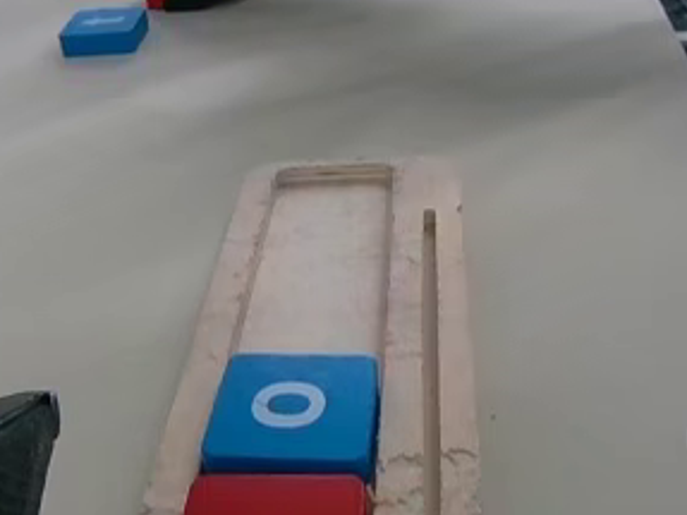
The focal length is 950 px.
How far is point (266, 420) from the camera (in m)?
0.185
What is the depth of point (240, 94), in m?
0.355
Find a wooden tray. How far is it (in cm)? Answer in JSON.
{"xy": [343, 252], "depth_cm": 24.9}
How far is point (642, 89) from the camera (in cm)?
33.1
